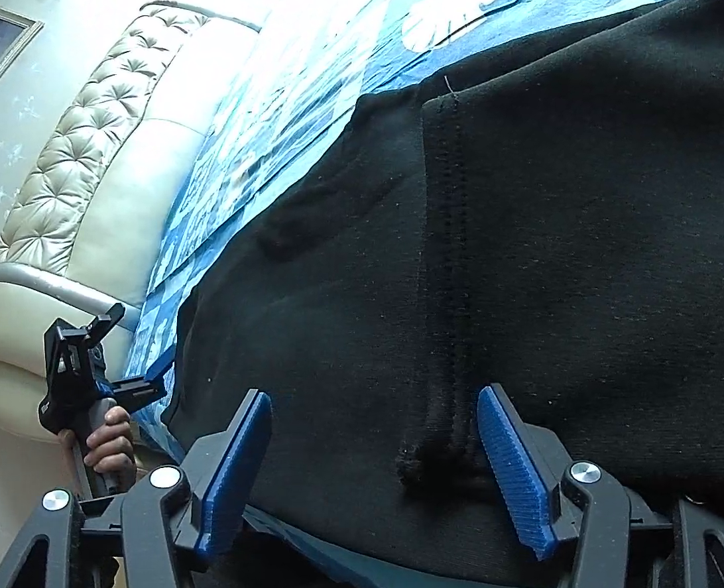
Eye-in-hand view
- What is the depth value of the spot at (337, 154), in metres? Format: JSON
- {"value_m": 0.244}
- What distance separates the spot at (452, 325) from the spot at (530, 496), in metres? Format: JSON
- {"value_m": 0.064}
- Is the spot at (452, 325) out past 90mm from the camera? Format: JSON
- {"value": true}
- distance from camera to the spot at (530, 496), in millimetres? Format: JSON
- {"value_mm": 70}
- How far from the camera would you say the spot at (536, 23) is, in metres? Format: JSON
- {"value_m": 0.164}
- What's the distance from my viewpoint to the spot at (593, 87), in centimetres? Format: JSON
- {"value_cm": 9.6}
